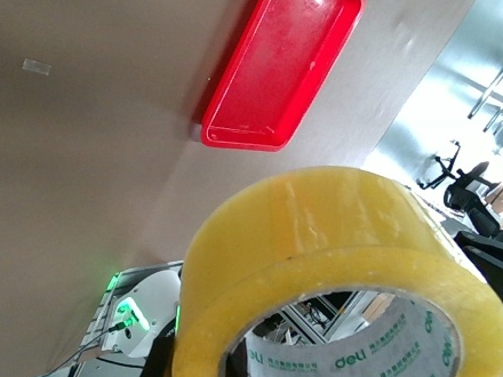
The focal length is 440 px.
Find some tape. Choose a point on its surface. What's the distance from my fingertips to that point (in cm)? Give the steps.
Where the fingertips would meet: at (201, 361), depth ≈ 16.4 cm
Tape: at (308, 232), depth ≈ 12.4 cm
Ahead = object depth - fingertip depth = 12.4 - 16.4 = -4.0 cm
Right of the fingertips ≈ 3.2 cm
Down from the fingertips ≈ -5.2 cm
Total distance = sqrt(ahead^2 + right^2 + down^2) = sqrt((-4.0)^2 + 3.2^2 + (-5.2)^2) = 7.3 cm
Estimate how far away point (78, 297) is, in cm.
82.3
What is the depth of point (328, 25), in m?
0.828
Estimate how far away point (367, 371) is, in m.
0.182
